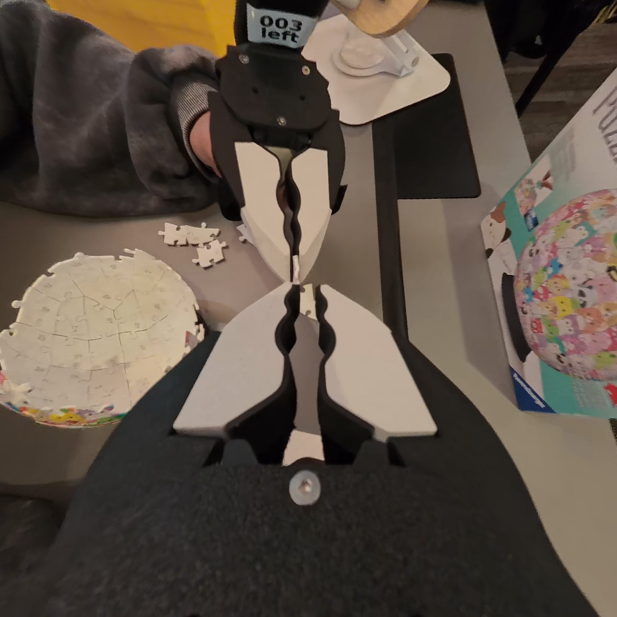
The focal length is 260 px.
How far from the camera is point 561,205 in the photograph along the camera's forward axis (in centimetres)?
18.4

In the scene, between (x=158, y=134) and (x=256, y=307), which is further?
(x=158, y=134)

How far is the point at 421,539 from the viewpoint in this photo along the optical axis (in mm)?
43

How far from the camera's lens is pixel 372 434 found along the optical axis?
6.4 centimetres

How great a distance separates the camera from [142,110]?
0.774 feet

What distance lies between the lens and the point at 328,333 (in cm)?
9.6

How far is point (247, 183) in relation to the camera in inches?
6.46

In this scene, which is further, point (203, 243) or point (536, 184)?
point (203, 243)

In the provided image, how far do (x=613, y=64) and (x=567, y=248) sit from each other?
2.052 m

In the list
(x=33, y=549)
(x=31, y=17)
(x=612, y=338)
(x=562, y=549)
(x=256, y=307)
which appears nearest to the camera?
(x=256, y=307)

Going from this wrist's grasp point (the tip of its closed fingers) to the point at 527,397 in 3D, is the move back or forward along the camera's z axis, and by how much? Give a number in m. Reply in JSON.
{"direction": "forward", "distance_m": 0.071}

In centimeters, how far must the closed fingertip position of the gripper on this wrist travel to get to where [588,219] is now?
18.6

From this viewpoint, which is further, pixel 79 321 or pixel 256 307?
pixel 79 321

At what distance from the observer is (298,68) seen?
0.172 m

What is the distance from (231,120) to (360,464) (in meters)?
0.195

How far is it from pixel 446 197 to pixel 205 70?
0.268 metres

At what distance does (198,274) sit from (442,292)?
0.260 metres

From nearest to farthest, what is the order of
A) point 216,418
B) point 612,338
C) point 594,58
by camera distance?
1. point 216,418
2. point 612,338
3. point 594,58

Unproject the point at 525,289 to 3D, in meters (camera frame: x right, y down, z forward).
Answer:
(0.182, -0.016, 0.217)

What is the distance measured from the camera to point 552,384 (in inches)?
7.48

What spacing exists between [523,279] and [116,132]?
41.1cm

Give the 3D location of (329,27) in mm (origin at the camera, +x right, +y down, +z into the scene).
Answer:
(33, -439, 405)

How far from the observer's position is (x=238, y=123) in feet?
0.537

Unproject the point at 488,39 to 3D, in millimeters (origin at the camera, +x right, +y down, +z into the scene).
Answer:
(261, -391, 376)

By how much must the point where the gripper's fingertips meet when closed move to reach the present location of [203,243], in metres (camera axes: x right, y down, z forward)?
(-0.120, -0.064, 0.153)

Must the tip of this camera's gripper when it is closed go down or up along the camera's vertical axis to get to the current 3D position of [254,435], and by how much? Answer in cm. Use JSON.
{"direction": "down", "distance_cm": 4.3}

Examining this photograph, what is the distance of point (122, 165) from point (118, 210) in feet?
0.169
